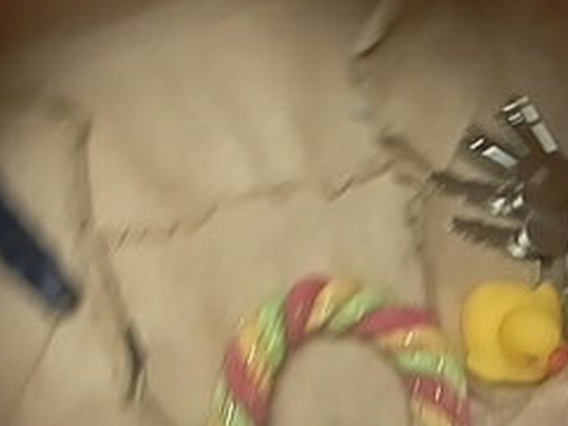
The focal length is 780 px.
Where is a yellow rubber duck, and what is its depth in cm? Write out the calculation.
Position in the image: (512, 321)
Edge pixels: (516, 283), (516, 382)
Span in pixels = 382 - 283 = 99 px
Actual span ~ 3.1 cm
Distance = focal length * actual span / span in pixels = 780 * 3.1 / 99 = 24.4 cm
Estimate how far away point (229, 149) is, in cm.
26.8
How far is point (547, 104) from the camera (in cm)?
26.1
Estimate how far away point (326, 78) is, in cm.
27.0
